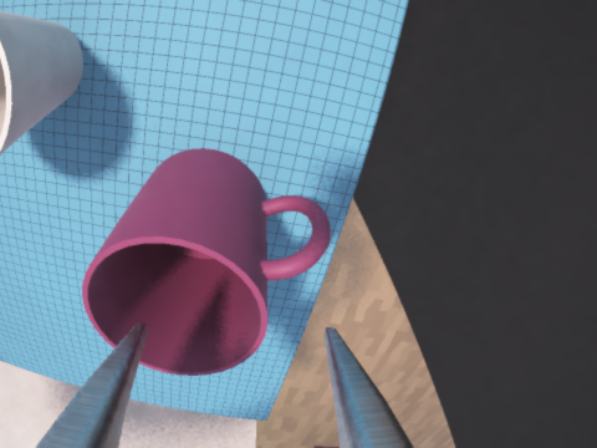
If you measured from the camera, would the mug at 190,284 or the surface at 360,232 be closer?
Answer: mug at 190,284
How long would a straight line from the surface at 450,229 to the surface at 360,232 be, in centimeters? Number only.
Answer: 71.9
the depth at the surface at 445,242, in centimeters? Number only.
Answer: 59.1
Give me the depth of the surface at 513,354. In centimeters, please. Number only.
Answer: 38.2
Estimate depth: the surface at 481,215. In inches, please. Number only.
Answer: 19.8
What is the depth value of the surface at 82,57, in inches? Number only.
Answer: 7.4
